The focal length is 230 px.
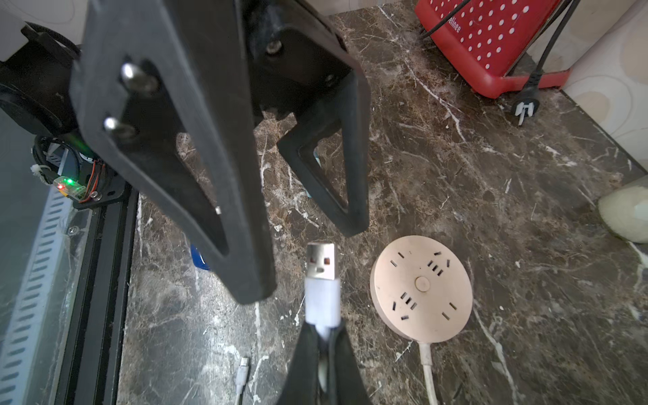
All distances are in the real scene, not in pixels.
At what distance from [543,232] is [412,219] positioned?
0.163m

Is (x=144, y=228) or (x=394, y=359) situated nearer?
(x=394, y=359)

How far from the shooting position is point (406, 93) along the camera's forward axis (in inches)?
15.79

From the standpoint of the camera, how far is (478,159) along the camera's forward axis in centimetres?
33.8

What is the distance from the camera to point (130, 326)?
0.260m

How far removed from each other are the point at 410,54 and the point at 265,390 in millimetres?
550

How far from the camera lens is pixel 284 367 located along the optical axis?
23.7cm

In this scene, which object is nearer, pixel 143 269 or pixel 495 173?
pixel 143 269

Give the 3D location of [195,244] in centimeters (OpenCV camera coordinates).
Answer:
(-4.3, 1.4, 7.6)

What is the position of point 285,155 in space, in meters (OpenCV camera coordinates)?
(-0.024, -0.028, 0.148)

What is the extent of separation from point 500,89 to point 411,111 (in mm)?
135

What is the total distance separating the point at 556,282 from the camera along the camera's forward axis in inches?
10.33

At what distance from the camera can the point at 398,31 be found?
0.480 metres

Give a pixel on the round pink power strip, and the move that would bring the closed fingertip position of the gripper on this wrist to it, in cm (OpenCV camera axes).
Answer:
(420, 287), offset (10.2, 3.3, 14.2)

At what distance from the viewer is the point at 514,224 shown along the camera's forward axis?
0.294 meters

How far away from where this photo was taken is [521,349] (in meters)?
0.237

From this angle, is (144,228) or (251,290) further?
(144,228)

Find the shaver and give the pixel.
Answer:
(200, 257)

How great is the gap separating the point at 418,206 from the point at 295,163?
22.3 centimetres
